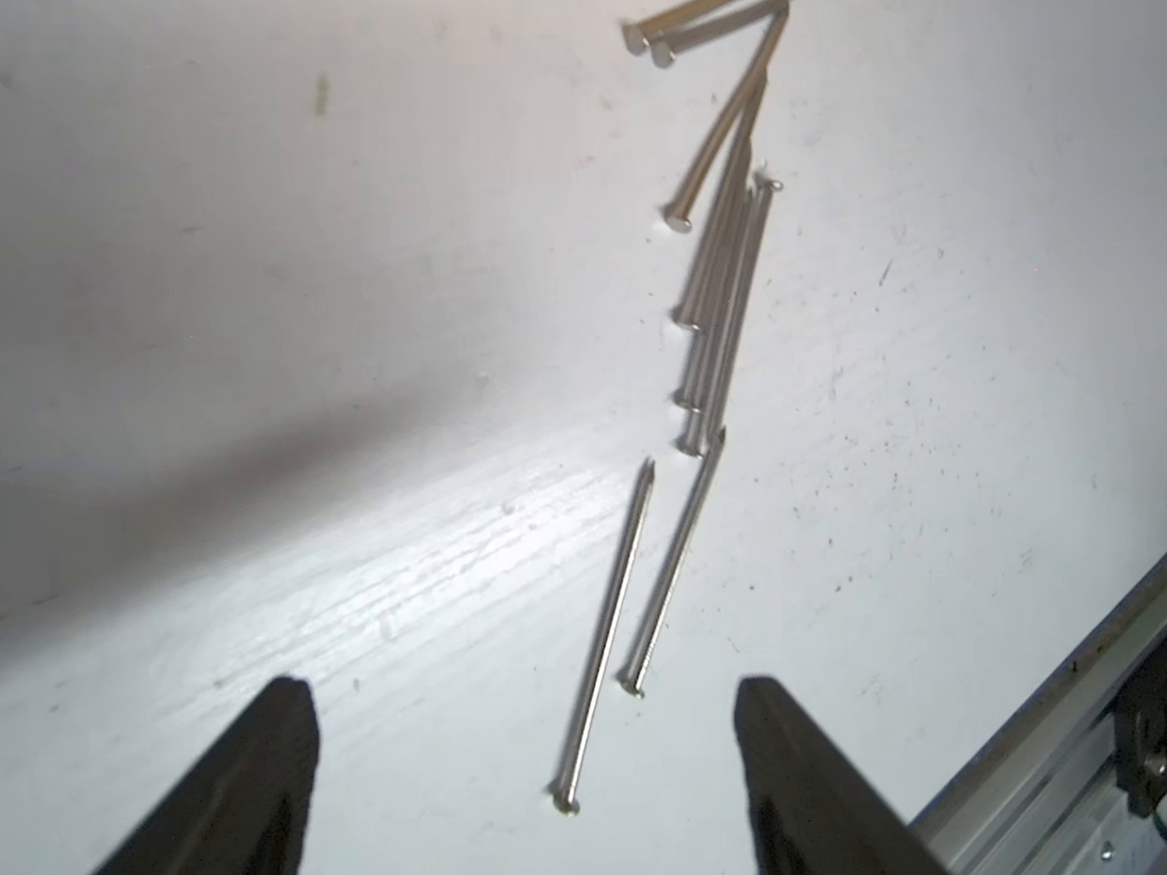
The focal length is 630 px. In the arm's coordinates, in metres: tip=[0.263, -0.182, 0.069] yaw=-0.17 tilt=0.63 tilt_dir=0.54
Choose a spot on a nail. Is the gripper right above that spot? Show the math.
Nail: pixel (645, 485)
Spot straight below the gripper: (410, 565)
Offset right in the image ≈ 0.066 m
Offset up in the image ≈ 0.008 m
Image right, in the arm's axes = (cos(yaw), sin(yaw)) = (cos(-0.17), sin(-0.17)) = (0.986, -0.169)
Image up, in the arm's axes = (-sin(yaw), cos(yaw)) = (0.169, 0.986)
Move = offset right · image right + offset up · image up = 0.066 · (0.986, -0.169) + 0.008 · (0.169, 0.986) = (0.066, -0.003) m
Goal = tip + move = (0.263, -0.182) + (0.066, -0.003) = (0.329, -0.185) m
Length of the move = √(0.066² + (-0.003)²) = 0.066 m
Lined up (within 0.02 m)? 0.066 ≥ 0.02, so no
